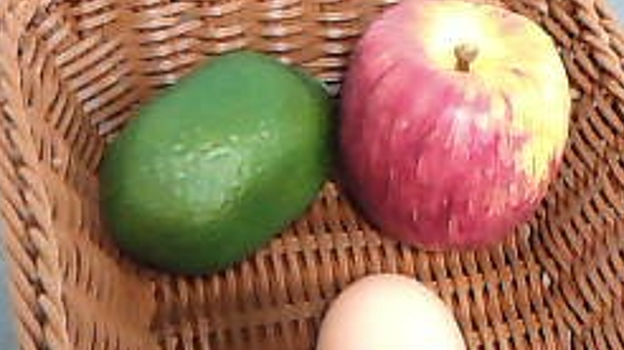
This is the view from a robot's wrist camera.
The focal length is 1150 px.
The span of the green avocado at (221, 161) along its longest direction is 7.8cm.
